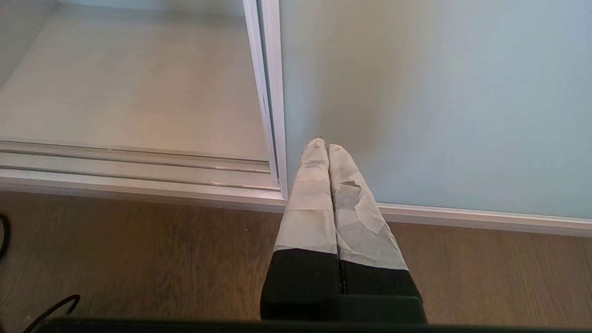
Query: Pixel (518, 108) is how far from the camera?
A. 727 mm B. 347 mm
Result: B
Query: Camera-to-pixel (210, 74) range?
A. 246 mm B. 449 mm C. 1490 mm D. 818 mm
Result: D
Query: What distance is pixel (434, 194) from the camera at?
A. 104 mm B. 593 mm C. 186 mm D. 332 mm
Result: B
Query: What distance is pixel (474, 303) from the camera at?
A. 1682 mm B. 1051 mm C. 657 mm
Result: C
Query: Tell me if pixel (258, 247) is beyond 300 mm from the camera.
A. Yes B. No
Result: A
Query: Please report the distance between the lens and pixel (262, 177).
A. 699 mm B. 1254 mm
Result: A
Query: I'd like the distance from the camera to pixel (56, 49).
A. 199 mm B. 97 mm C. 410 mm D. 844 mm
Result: D
